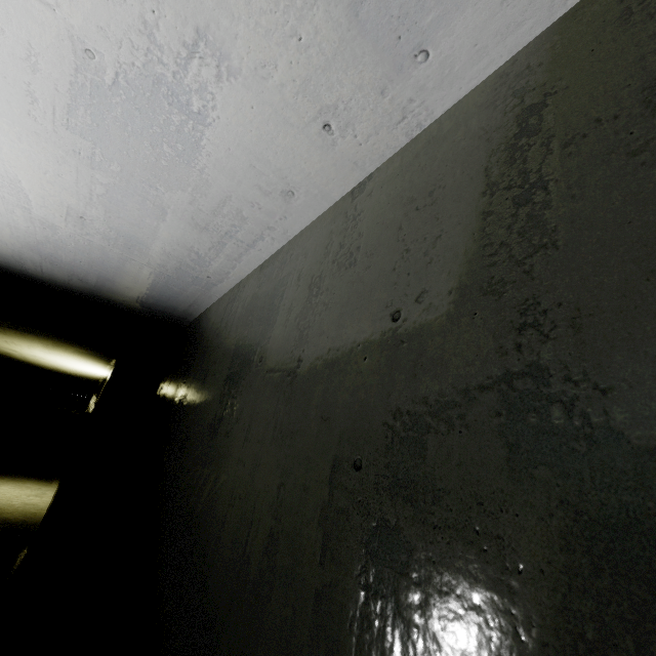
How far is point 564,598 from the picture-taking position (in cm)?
53

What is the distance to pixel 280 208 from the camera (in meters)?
2.10

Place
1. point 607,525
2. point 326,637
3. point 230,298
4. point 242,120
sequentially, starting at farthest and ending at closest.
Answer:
point 230,298, point 242,120, point 326,637, point 607,525

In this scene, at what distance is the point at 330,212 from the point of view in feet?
6.32

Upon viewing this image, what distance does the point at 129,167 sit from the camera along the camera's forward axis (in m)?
2.01

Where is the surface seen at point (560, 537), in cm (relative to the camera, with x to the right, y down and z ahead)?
(40, 36, 56)

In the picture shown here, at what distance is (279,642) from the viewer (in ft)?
3.20

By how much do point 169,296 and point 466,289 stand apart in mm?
3576

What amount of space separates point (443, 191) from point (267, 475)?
131 centimetres

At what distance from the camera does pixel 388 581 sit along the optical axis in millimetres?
776

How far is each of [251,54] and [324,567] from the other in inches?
72.9

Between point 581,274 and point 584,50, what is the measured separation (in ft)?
2.34

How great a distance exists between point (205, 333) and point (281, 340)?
6.05ft

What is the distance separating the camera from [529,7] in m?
1.05

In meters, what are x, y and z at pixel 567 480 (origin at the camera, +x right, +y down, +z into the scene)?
(0.43, 0.27, 0.58)

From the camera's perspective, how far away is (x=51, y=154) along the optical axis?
203cm

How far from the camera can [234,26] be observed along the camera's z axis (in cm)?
124

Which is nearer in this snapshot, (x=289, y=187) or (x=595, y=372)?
(x=595, y=372)

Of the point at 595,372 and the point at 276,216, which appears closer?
the point at 595,372

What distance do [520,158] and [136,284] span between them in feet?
12.3

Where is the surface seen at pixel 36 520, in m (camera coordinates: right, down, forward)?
(-6.03, 3.97, 6.78)

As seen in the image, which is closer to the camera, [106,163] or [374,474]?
[374,474]

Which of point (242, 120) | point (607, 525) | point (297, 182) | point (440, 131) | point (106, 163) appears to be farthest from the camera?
point (106, 163)
